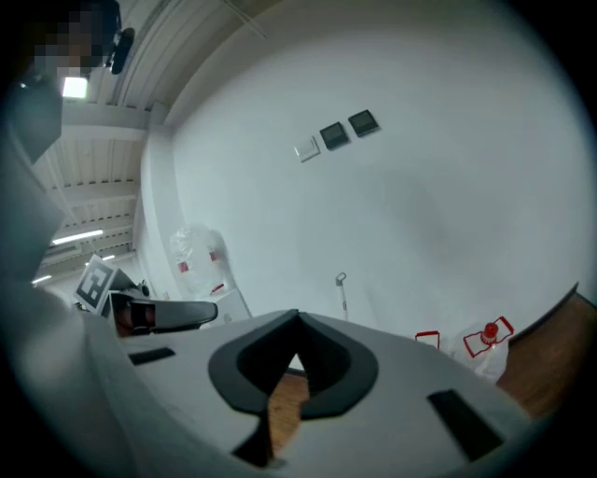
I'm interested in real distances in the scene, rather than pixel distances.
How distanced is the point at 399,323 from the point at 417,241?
0.373 meters

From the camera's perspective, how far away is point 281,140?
0.556 metres

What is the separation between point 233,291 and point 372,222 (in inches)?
34.55

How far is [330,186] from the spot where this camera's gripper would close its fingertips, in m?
0.496

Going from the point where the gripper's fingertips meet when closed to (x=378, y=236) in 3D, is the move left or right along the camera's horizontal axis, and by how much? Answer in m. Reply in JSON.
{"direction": "right", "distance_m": 0.299}

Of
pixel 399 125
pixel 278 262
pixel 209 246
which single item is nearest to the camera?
pixel 399 125

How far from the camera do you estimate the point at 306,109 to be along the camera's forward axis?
1.575 ft

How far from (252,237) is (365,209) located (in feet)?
1.831

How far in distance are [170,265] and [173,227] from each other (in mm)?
319

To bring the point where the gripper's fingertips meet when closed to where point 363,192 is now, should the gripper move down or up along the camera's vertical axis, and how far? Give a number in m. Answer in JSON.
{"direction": "up", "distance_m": 0.215}

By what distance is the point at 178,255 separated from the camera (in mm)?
675

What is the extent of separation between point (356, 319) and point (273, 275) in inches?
18.14

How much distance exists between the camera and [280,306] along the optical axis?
74.4cm

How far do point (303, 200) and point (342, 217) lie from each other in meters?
0.174

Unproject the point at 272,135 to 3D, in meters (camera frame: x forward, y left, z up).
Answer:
(0.567, 0.121, 0.475)

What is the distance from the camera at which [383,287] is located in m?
0.496

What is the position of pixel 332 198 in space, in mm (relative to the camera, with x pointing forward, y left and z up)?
(521, -130, 151)

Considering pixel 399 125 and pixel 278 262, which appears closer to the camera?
pixel 399 125

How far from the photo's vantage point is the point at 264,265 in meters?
0.729

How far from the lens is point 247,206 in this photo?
70.2 centimetres

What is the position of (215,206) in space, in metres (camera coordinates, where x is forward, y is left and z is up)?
(0.820, 0.541, 0.199)

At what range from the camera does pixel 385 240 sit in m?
0.467

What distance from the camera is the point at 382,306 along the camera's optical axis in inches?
20.04

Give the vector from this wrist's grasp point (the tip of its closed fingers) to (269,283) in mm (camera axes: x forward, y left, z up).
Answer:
(635, 156, -199)

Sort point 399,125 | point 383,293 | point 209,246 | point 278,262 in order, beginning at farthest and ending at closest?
point 209,246
point 278,262
point 383,293
point 399,125

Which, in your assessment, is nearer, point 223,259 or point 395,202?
point 395,202

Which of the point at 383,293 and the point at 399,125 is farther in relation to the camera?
the point at 383,293
